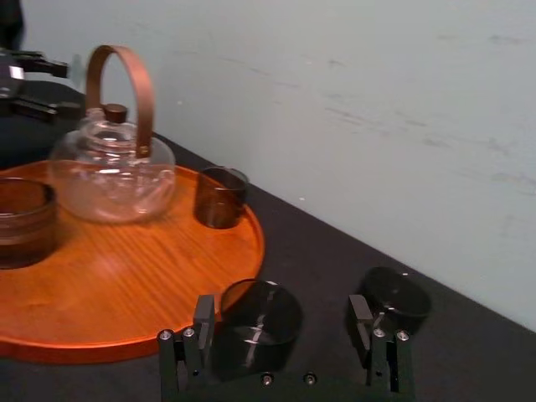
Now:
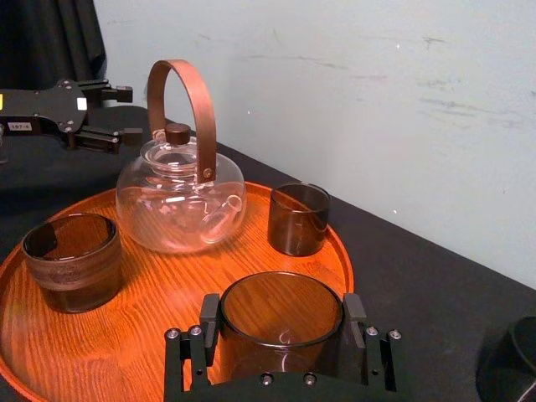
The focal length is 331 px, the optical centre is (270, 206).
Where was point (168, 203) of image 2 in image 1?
[103, 174]
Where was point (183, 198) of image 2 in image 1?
[118, 171]
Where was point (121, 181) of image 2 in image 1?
[54, 151]
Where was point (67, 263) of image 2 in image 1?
[5, 218]
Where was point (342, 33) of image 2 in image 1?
[266, 44]
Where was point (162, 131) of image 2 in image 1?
[98, 109]
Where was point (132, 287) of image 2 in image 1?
[66, 249]
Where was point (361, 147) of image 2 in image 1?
[277, 143]
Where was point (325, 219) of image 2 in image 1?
[243, 200]
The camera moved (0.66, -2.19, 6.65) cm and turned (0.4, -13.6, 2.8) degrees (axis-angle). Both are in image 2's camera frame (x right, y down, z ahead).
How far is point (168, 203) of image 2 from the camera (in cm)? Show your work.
In image 1: (103, 174)
Lens distortion: small
With the camera's turn undone = (103, 174) rotated by (-0.4, 13.6, -2.8) degrees = (191, 185)
Disparity in x = 191 - 168 = 23 px
Pixels from centre = 191 - 270 = -79 px
Depth = (focal length * move right - pixels from centre * move ahead) / disparity = (331 * 0.66 - (-79) * 6.65) / 23 = (218.46 - (-525.35)) / 23 = 743.81 / 23 = 32.3 cm
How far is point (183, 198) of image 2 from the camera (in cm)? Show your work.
In image 1: (118, 171)
Lens distortion: small
With the camera's turn undone = (118, 171) rotated by (-0.4, 13.6, -2.8) degrees = (204, 181)
Disparity in x = 204 - 183 = 21 px
Pixels from centre = 204 - 270 = -66 px
Depth = (focal length * move right - pixels from centre * move ahead) / disparity = (331 * 0.66 - (-66) * 6.65) / 21 = (218.46 - (-438.9)) / 21 = 657.36 / 21 = 31.3 cm
